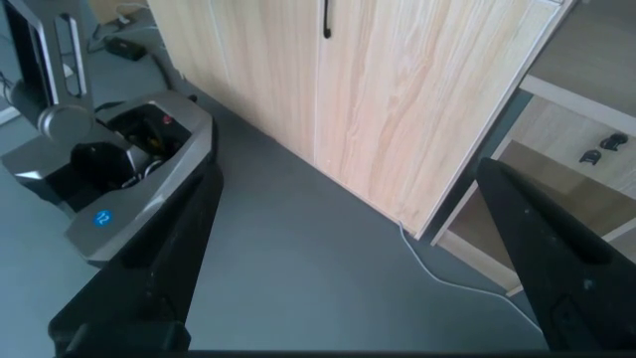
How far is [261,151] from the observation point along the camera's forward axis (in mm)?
1299

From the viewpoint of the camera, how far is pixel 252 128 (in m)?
1.364

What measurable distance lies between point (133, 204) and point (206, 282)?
12.41 inches

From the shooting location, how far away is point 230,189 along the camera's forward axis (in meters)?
1.194

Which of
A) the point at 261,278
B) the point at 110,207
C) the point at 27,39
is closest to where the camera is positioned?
the point at 27,39

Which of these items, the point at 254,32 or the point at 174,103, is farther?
the point at 174,103

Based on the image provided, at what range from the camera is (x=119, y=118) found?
105.5 centimetres

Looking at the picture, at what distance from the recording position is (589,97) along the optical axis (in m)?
0.521

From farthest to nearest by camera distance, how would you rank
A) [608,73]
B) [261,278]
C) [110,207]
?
[261,278] > [110,207] > [608,73]

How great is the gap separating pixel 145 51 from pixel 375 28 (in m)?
1.263

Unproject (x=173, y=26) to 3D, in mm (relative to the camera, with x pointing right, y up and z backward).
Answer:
(-502, 562, -1148)

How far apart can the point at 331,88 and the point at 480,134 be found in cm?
38.0

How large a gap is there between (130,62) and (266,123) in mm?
823

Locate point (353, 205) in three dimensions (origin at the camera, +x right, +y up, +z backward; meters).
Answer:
(0.131, -0.069, -1.174)

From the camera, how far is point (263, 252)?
106.6 centimetres

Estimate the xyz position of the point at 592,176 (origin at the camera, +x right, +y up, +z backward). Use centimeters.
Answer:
(51.3, 1.8, -60.5)

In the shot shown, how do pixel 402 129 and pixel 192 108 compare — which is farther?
pixel 192 108

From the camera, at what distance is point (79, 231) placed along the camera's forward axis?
836 mm

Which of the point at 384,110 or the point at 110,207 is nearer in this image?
the point at 384,110

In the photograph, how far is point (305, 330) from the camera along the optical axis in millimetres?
937

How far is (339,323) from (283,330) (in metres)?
0.161

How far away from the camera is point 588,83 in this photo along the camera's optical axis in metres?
0.541

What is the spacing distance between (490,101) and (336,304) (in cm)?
68.3
